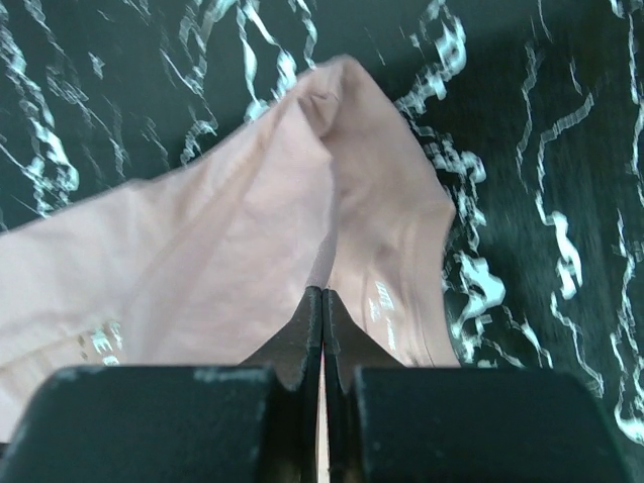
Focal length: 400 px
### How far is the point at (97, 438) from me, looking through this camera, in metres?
It's roughly 0.031 metres from the lens.

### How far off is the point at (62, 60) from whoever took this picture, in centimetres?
I'd estimate 31.9 centimetres.

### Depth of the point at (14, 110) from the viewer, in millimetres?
344 millimetres or so.

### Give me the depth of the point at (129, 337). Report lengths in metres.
Looks like 0.352 metres.

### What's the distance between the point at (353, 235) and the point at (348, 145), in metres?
roughly 0.061 metres

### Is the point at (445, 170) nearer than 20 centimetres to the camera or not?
no

